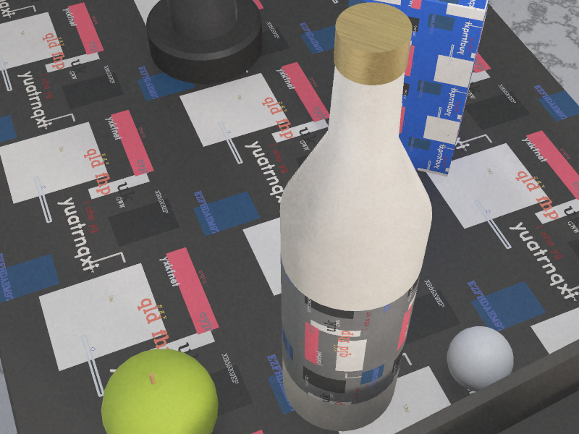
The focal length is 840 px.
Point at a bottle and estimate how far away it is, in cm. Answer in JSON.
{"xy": [353, 234], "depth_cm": 38.5}
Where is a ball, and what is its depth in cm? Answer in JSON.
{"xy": [479, 357], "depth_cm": 53.0}
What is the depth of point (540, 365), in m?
0.488
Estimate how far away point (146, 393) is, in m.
0.488
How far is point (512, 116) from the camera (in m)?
0.715
